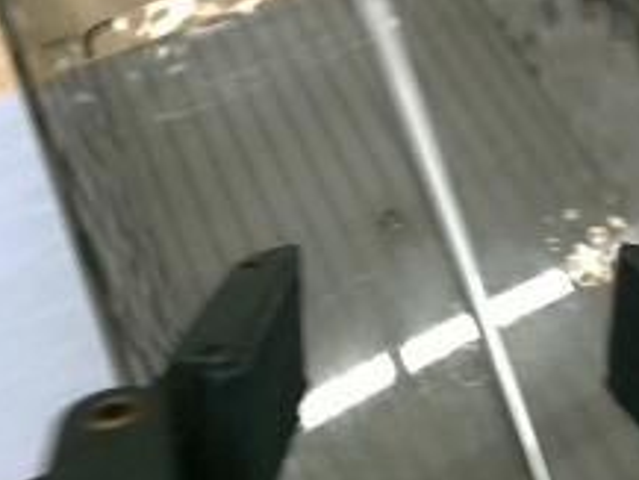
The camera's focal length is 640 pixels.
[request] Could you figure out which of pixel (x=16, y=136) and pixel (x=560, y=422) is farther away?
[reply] pixel (x=16, y=136)
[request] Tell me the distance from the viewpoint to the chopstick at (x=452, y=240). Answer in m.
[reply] roughly 0.210 m
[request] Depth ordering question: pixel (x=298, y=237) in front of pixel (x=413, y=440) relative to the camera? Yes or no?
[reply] no
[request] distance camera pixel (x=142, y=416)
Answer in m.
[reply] roughly 0.068 m
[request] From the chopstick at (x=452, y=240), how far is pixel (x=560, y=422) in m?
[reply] roughly 0.067 m
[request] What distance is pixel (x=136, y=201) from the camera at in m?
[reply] roughly 0.228 m
